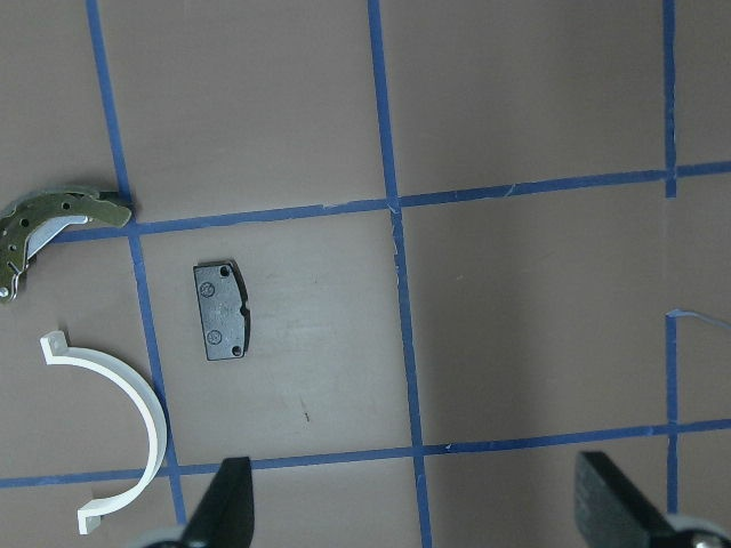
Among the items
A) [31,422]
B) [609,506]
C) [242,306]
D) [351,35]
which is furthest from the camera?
[31,422]

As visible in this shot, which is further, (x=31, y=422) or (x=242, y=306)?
(x=31, y=422)

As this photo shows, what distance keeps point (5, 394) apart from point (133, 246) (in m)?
0.20

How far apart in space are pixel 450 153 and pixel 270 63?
0.569 ft

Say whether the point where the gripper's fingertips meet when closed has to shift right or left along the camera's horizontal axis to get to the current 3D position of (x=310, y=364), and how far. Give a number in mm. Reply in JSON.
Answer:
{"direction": "left", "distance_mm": 67}

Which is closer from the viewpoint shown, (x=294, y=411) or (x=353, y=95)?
(x=353, y=95)

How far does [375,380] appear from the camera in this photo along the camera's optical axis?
498mm

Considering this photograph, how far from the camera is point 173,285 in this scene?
1.602ft

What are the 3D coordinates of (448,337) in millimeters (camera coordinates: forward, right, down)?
(489, 74, 56)

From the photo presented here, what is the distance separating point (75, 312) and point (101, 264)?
5.3 cm

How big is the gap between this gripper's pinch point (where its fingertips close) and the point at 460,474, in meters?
0.38

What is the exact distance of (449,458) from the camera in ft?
1.67

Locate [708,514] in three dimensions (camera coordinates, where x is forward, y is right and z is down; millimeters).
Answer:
(510, 330, 231)

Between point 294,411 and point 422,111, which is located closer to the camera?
point 422,111

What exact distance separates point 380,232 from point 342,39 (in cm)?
16.7

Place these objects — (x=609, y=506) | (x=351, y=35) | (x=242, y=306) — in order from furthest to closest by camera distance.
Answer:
(x=242, y=306), (x=351, y=35), (x=609, y=506)

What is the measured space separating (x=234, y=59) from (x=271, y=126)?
63 mm

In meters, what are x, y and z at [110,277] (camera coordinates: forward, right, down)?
(0.489, -0.238, 0.002)

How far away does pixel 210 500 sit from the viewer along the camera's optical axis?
0.12 metres

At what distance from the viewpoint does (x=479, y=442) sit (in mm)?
505

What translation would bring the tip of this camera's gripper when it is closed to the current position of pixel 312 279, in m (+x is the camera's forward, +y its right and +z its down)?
(0.324, -0.064, -0.055)

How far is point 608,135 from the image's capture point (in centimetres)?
45.6

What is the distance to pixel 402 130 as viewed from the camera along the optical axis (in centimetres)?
46.0

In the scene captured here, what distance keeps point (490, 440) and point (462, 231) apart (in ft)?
0.66

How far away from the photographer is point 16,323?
0.50 m

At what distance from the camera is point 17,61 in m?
0.46

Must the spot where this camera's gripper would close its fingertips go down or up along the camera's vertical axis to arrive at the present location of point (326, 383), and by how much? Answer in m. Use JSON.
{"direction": "down", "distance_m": 0.043}
